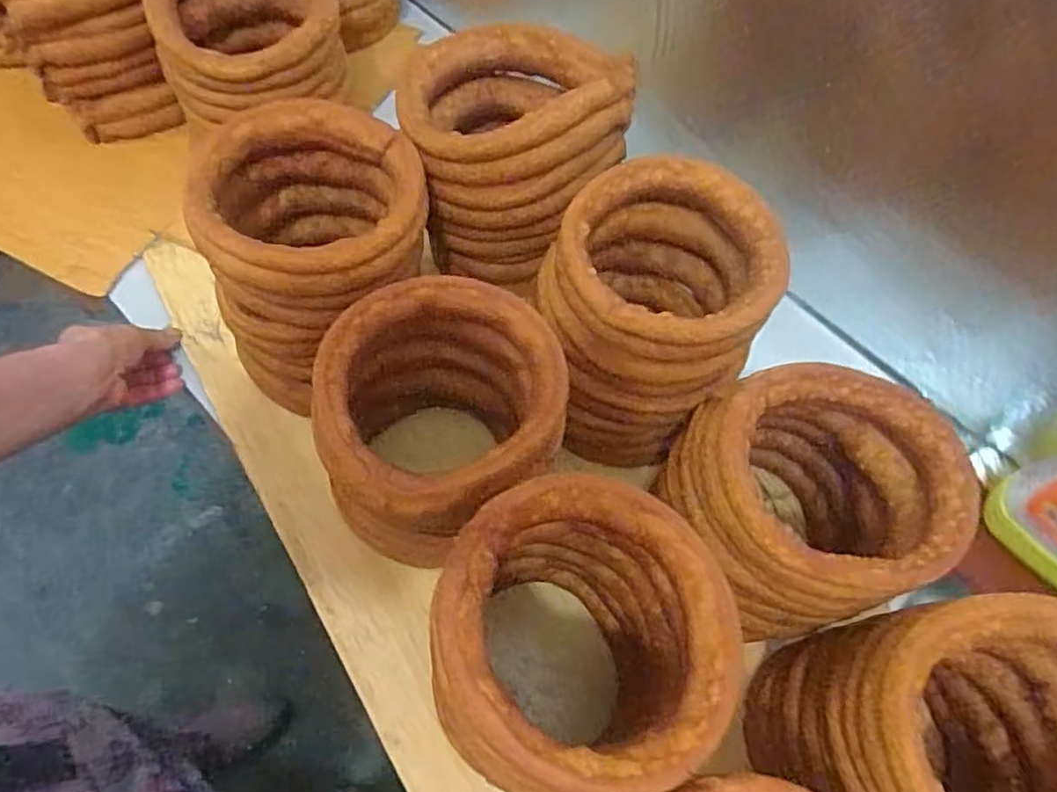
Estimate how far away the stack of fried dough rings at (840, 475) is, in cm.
49.0
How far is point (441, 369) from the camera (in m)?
0.424
